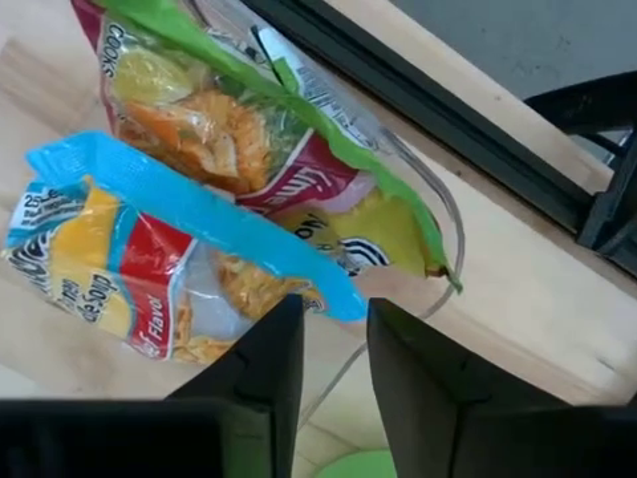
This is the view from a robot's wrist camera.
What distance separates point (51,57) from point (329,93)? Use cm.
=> approx. 18 cm
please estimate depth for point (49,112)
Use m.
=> approx. 0.21 m
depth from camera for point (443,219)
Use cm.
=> approx. 25 cm
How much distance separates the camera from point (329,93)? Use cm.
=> approx. 11 cm
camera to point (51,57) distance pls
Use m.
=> approx. 0.21 m
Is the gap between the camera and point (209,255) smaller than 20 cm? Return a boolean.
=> true
